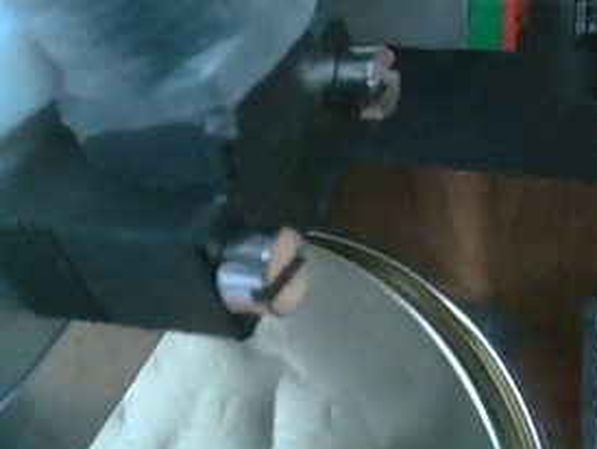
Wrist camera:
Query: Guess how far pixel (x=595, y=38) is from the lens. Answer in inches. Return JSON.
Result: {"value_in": 3.2}
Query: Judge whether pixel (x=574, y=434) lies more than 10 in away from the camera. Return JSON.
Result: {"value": false}
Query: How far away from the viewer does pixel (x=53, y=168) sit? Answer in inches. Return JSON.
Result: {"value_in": 2.4}
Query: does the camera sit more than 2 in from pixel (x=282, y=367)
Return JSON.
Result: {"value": true}
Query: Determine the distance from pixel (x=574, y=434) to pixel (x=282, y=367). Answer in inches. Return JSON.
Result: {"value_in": 2.7}
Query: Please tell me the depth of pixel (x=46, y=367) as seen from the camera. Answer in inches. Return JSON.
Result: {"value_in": 2.6}
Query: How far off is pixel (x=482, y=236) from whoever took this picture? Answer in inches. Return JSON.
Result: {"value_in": 6.5}
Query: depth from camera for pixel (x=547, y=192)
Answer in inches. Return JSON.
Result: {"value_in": 6.3}
